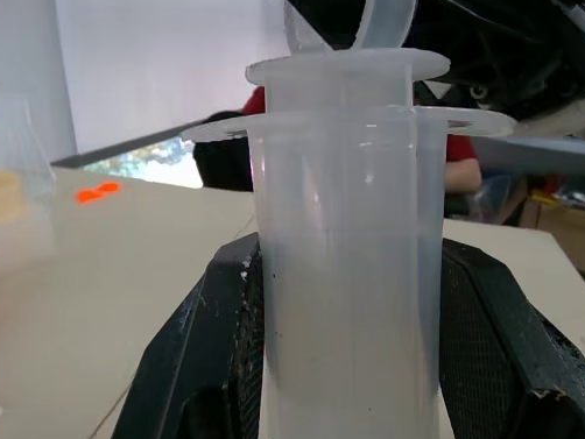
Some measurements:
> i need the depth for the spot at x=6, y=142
The camera is 540mm from the spot at x=6, y=142.
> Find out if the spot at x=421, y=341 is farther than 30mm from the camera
Yes
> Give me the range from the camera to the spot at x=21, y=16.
The camera is 802mm from the spot at x=21, y=16.
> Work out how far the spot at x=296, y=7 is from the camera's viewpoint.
The spot at x=296, y=7 sits about 95mm away.
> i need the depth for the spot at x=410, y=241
Around 80mm.
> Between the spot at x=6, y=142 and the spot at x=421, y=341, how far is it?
Estimated: 594mm.
